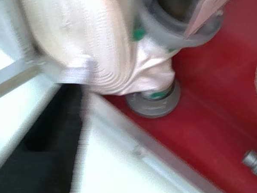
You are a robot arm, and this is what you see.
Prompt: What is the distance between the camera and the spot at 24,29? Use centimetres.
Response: approx. 45.6 centimetres

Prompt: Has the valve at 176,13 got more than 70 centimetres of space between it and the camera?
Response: no

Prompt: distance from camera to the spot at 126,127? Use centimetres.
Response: approx. 45.5 centimetres

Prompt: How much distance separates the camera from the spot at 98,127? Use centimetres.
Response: approx. 47.7 centimetres

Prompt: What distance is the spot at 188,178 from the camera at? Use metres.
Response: approx. 0.419 metres

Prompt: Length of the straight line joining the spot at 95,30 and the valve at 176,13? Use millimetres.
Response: approx. 114 millimetres

